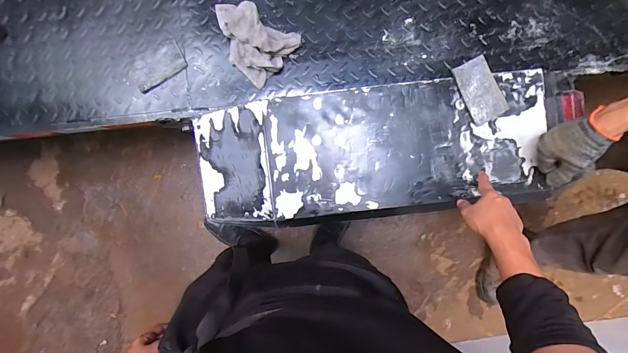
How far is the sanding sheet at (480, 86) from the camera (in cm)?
63.0
